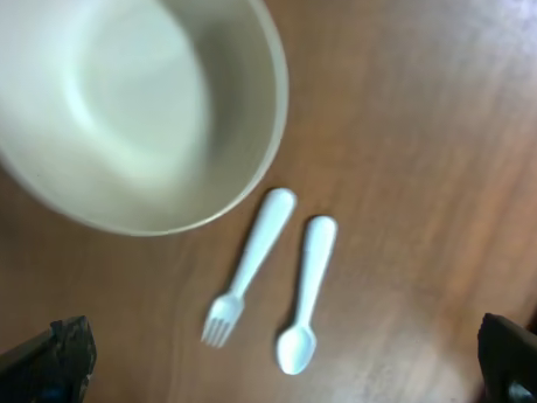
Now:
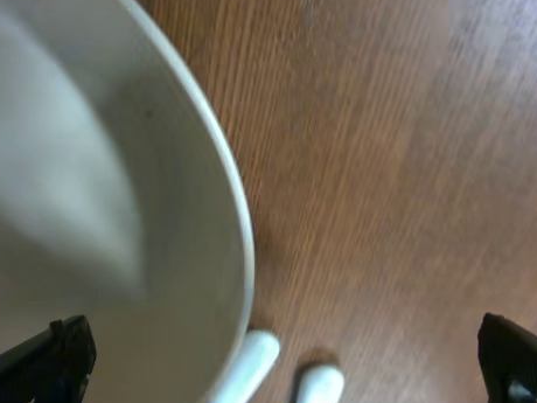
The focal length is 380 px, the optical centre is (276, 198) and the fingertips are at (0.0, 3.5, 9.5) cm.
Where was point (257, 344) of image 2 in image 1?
[280, 196]
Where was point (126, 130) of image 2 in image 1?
[210, 54]
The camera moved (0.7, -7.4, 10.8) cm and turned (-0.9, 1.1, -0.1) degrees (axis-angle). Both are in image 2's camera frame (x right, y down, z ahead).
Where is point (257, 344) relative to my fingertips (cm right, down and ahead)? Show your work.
Same point in image 1: (280, 196)
Lens distortion: small
Corrected for the turn = (280, 196) rotated by (0.9, -1.1, 0.1) degrees = (273, 190)
Shift in y = 190 - 344 = -154 px
Pixels from centre = 190 - 198 = -8 px
Depth = (focal length * move down - pixels from centre * move ahead) / shift = (380 * (-7.4) - (-8) * 10.8) / (-154) = (-2812 - (-86.4)) / (-154) = -2725.6 / (-154) = 17.7 cm
Right of the camera = (x - centre x) * depth / focal length = (257 - 276) * 17.7 / 380 = -0.9 cm
Down from the camera = (y - centre y) * depth / focal length = (344 - 198) * 17.7 / 380 = 6.8 cm
From the fingertips = (right, down, depth) - fingertips = (-0.9, 6.8, 17.7) - (0.0, 3.5, 9.5) = (-0.9, 3.3, 8.2) cm
Is that point where the fingertips would close? no
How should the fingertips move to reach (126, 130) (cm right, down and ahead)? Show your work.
Same point in image 1: (210, 54)
Lens distortion: small
Corrected for the turn = (210, 54) rotated by (0.9, -1.1, 0.1) degrees = (202, 46)
Shift in y = 46 - 130 = -84 px
Pixels from centre = 46 - 198 = -152 px
Depth = (focal length * move down - pixels from centre * move ahead) / shift = (380 * (-7.4) - (-152) * 10.8) / (-84) = (-2812 - (-1641.6)) / (-84) = -1170.4 / (-84) = 13.9 cm
Right of the camera = (x - centre x) * depth / focal length = (126 - 276) * 13.9 / 380 = -5.5 cm
Down from the camera = (y - centre y) * depth / focal length = (130 - 198) * 13.9 / 380 = -2.5 cm
From the fingertips = (right, down, depth) - fingertips = (-5.5, -2.5, 13.9) - (0.0, 3.5, 9.5) = (-5.5, -6.0, 4.4) cm
Is that point where the fingertips would close? no
